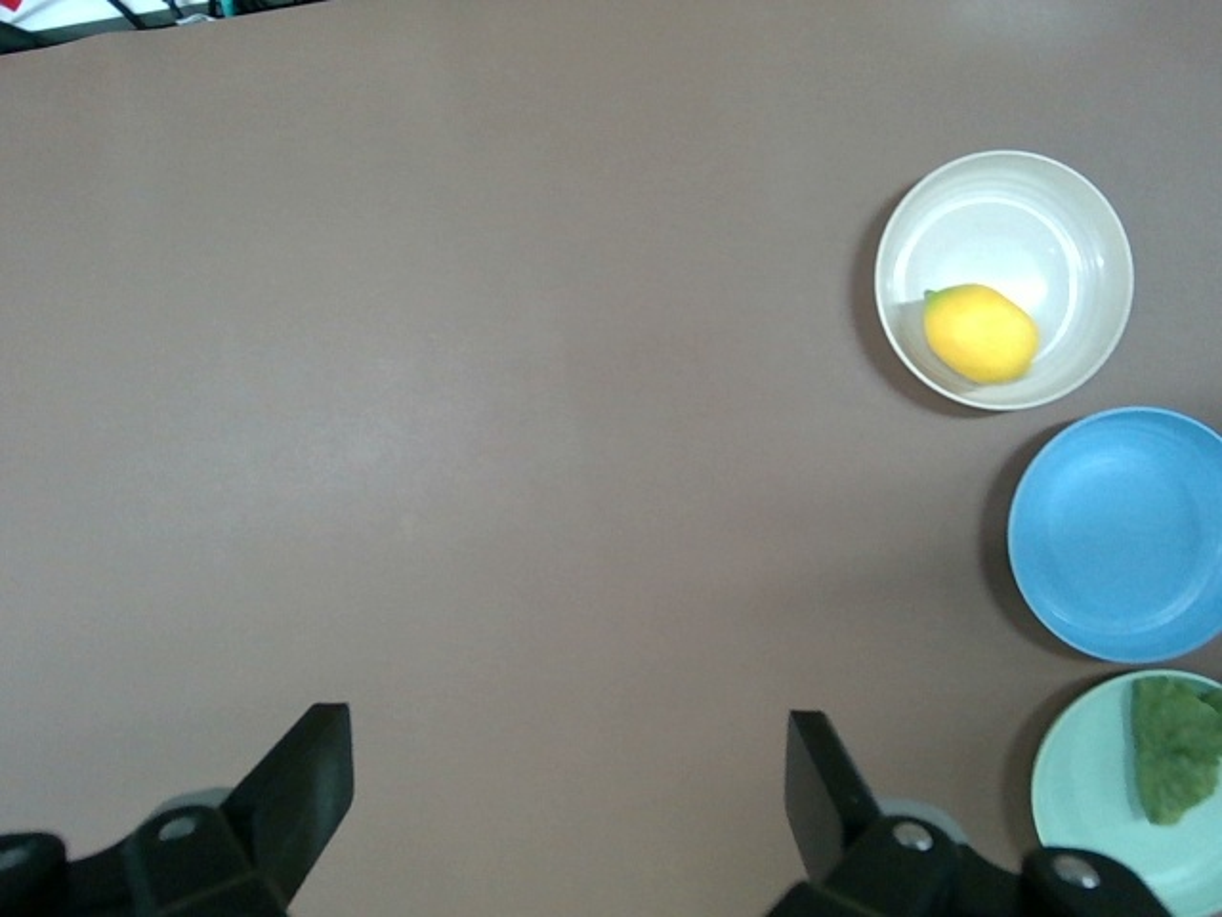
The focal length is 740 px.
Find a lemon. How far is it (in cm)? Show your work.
Location: (978, 333)
Edges: (981, 285), (981, 383)
Apparent span = 383 - 285 = 98 px
True span ≈ 7.1 cm
Distance = focal length · true span / apparent span = 740 · 7.1 / 98 = 53.6 cm
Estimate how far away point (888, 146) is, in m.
0.58
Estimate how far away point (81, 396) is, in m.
0.59
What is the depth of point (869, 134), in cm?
58.5
